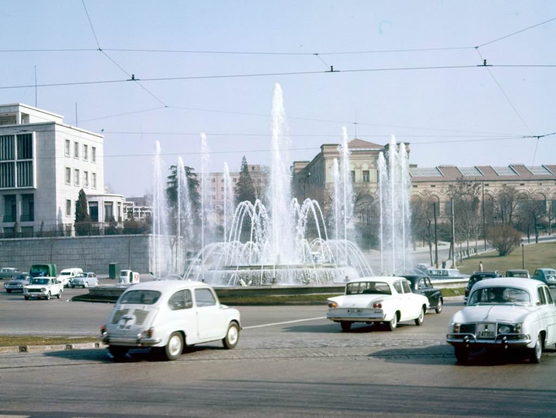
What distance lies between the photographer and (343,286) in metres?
33.1

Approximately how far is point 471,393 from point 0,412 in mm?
6461

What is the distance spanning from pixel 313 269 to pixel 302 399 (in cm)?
2898

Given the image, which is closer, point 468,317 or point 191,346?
point 468,317

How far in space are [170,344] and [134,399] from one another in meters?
4.04

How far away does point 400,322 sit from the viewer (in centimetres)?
2055

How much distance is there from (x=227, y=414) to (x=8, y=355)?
8396 mm

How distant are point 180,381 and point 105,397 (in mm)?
1635

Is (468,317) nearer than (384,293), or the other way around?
(468,317)

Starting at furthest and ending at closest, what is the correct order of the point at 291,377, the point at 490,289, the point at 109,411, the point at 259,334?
the point at 259,334
the point at 490,289
the point at 291,377
the point at 109,411

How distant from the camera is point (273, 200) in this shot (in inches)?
1698

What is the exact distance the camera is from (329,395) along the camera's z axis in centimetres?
974

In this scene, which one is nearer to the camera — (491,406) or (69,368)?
(491,406)

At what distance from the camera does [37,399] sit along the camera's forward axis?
9.73 metres

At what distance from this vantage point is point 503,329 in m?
12.4

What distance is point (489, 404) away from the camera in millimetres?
8992

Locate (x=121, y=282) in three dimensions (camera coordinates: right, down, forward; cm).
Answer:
(-1328, 619, 5734)

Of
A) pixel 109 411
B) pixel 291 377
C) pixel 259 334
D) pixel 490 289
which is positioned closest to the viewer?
pixel 109 411

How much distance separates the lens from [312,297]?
32.2m

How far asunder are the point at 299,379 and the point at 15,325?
15697 millimetres

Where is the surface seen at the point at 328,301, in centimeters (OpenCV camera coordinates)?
(145, 263, 1933)

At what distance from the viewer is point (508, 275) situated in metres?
34.1

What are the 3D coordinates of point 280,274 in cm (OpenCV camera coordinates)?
(14, 369, 3781)
